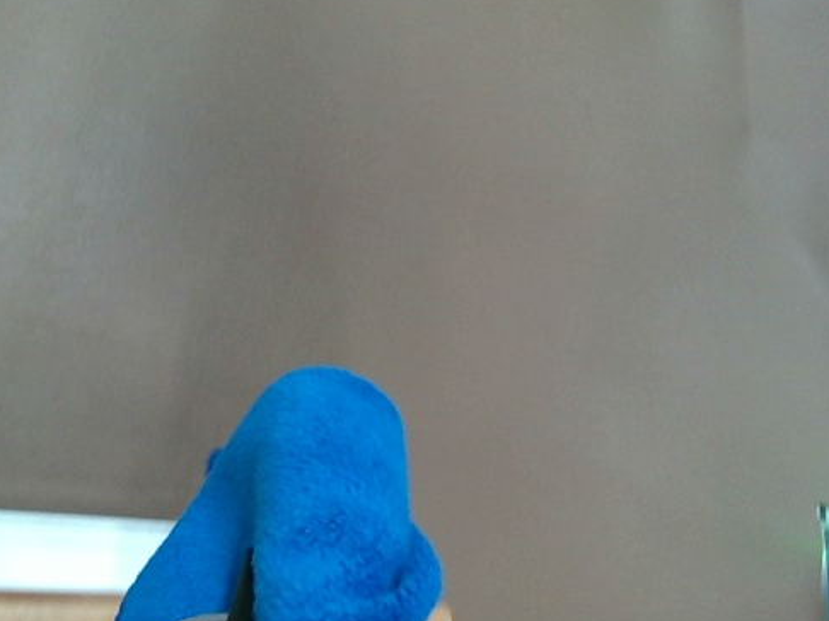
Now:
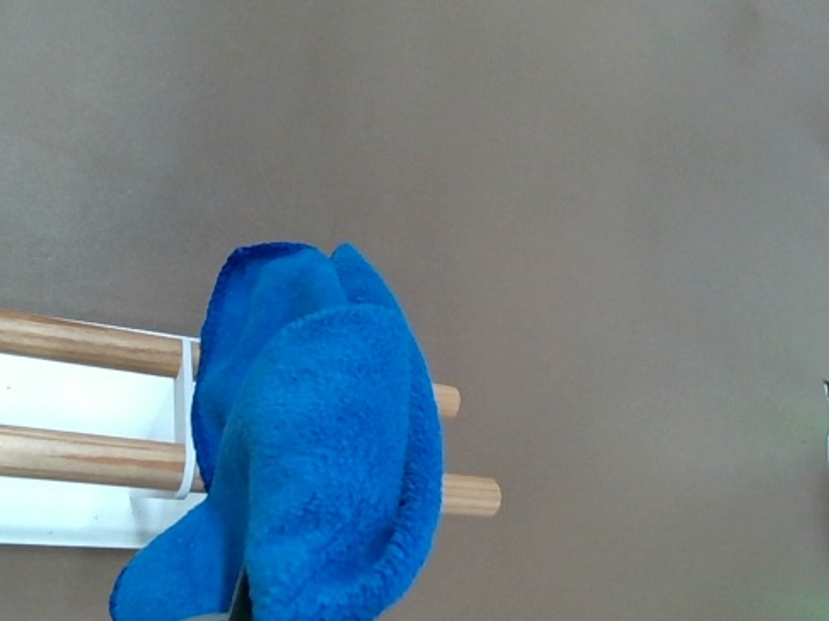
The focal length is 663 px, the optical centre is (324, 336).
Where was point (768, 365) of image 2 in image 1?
[760, 493]
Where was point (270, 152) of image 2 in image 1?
[257, 308]
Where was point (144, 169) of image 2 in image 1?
[125, 336]
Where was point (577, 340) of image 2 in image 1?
[569, 483]
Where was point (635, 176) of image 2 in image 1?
[628, 303]
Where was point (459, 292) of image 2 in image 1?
[450, 443]
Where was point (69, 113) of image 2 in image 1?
[47, 280]
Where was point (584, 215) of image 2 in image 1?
[576, 349]
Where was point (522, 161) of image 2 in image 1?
[515, 296]
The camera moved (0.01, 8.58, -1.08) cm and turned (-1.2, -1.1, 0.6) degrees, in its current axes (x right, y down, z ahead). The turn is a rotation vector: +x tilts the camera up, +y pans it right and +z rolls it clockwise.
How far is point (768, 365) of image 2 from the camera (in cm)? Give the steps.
Same point in image 1: (760, 493)
Lens distortion: small
Without the rotation = (760, 493) rotated by (1.2, 1.1, -0.6) degrees = (778, 476)
Shift in y = 476 − 365 = 111 px
Pixels from centre = 476 − 336 = 140 px
Depth = (focal length × move down − pixels from centre × move ahead) / shift = (663 × 8.58 − 140 × (-1.08)) / 111 = (5688.54 − (-151.2)) / 111 = 5839.74 / 111 = 52.6 cm
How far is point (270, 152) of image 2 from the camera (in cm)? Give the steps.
Same point in image 1: (257, 308)
Lens distortion: small
Without the rotation = (257, 308) rotated by (1.2, 1.1, -0.6) degrees = (269, 295)
Shift in y = 295 − 152 = 143 px
Pixels from centre = 295 − 336 = -41 px
Depth = (focal length × move down − pixels from centre × move ahead) / shift = (663 × 8.58 − (-41) × (-1.08)) / 143 = (5688.54 − 44.28) / 143 = 5644.26 / 143 = 39.5 cm
